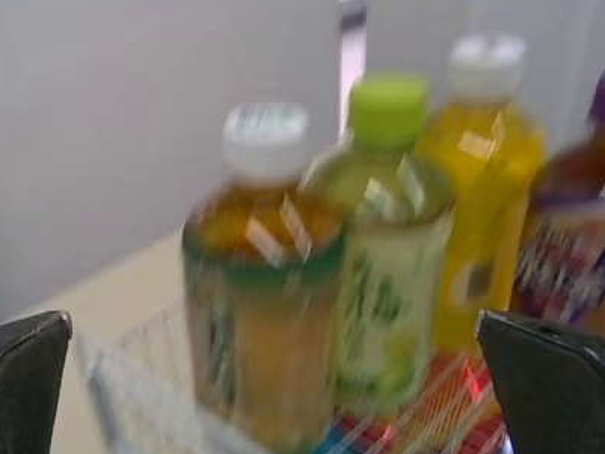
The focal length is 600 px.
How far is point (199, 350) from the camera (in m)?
0.246
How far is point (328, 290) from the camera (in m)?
0.222
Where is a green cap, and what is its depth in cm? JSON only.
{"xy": [388, 101], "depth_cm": 22.5}
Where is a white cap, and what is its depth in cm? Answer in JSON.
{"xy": [485, 71], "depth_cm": 25.2}
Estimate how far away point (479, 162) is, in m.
0.264
